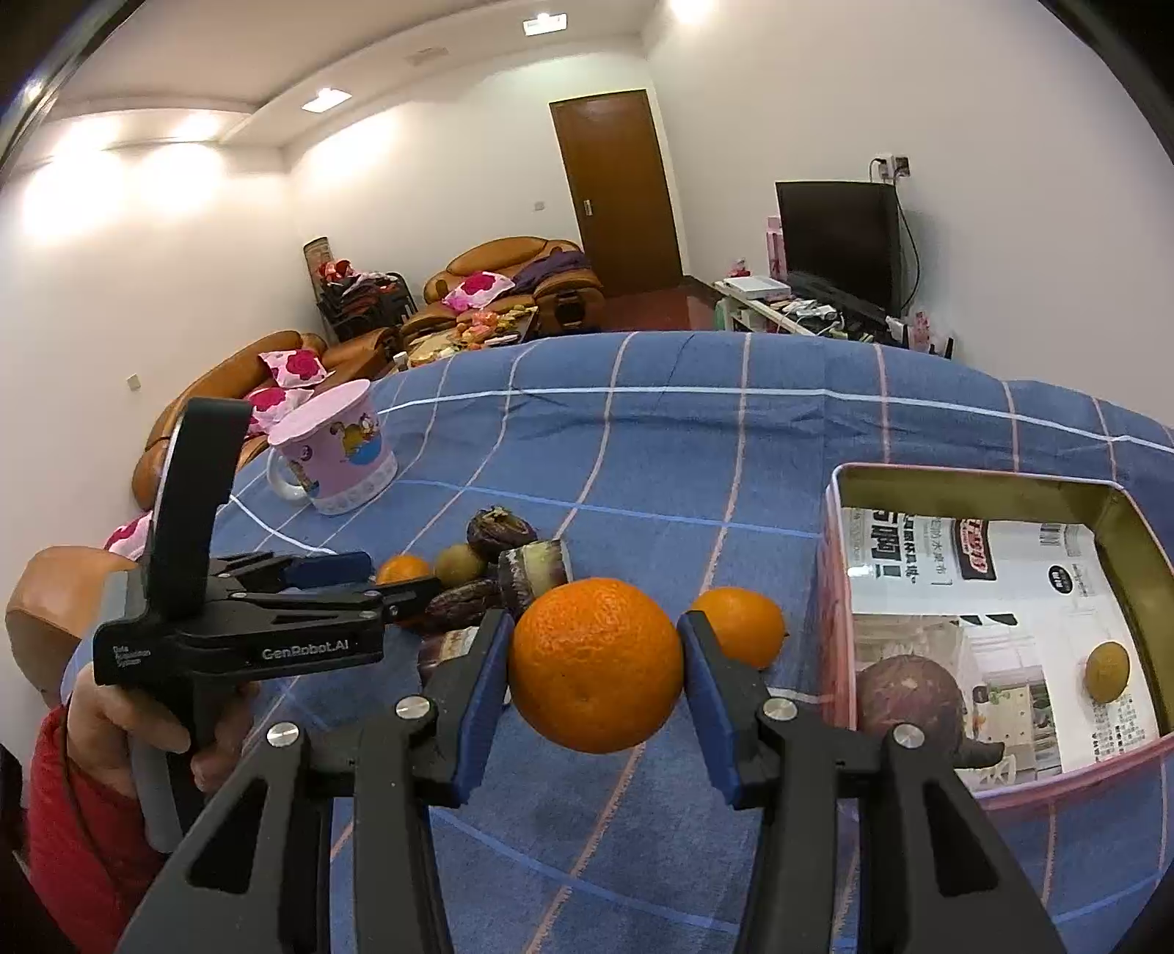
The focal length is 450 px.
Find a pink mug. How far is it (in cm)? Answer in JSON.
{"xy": [340, 459], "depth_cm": 31.4}
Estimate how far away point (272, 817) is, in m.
0.042
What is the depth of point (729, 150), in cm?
209.4
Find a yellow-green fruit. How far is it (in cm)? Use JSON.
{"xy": [458, 564], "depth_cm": 22.6}
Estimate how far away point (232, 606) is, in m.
0.131
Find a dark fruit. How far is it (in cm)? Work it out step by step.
Position in the image: (495, 531)
Edge pixels: (470, 546), (520, 518)
Apparent span = sqrt((520 - 470)^2 + (546 - 518)^2) = 57 px
True span: about 3.1 cm
Distance = focal length * true span / apparent span = 450 * 3.1 / 57 = 24.5 cm
